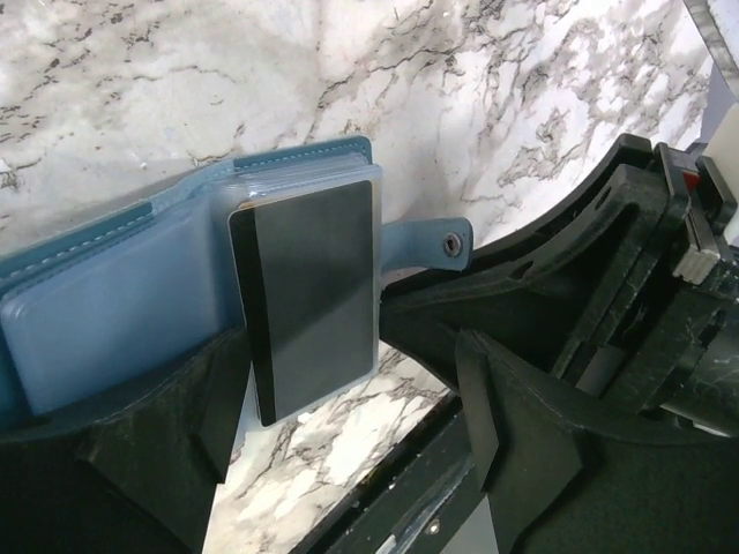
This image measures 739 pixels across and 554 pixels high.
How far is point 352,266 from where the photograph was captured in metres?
0.17

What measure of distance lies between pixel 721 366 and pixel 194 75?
0.18m

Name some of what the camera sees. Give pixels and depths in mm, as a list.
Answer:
- dark credit card [311, 293]: 157 mm

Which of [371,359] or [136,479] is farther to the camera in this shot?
[371,359]

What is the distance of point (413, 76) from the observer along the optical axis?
0.615 feet

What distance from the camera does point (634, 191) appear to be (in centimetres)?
11.3

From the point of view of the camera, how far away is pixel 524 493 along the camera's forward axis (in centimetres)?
9.0

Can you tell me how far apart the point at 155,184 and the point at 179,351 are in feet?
0.17

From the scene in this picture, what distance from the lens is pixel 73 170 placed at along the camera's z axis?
4.73 inches

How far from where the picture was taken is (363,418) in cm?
24.0

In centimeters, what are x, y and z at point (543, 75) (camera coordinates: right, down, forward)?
(9.4, -11.5, 24.8)

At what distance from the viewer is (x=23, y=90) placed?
108 mm

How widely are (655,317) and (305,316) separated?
0.353ft

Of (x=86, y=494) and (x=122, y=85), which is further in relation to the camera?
(x=122, y=85)

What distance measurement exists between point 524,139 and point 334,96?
135 mm

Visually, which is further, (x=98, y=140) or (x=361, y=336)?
(x=361, y=336)

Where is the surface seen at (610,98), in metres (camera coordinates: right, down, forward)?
(0.163, -0.127, 0.308)

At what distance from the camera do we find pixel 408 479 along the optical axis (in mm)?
295
